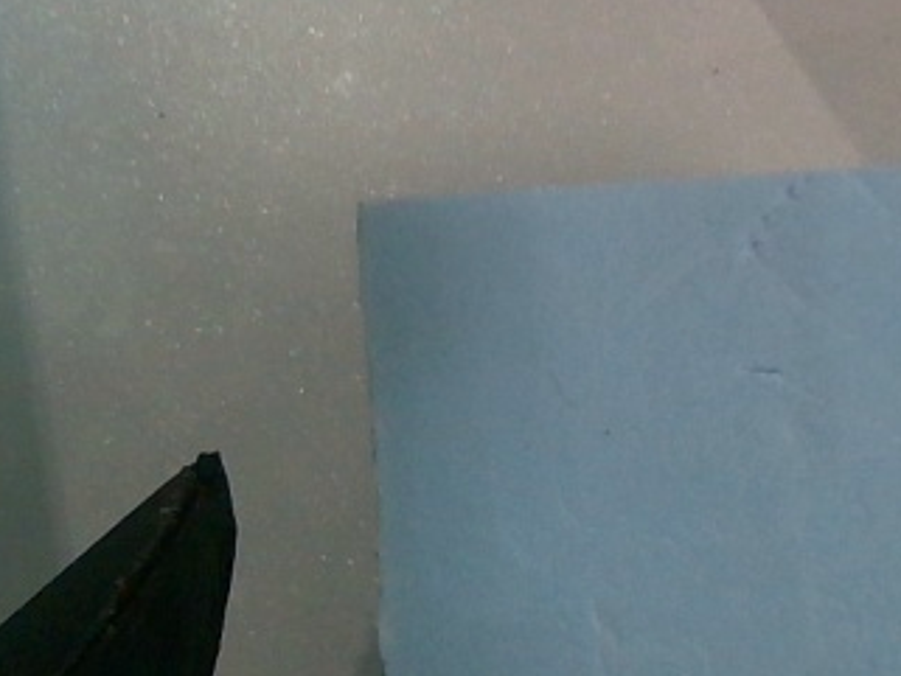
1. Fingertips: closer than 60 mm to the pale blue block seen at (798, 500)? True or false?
True.
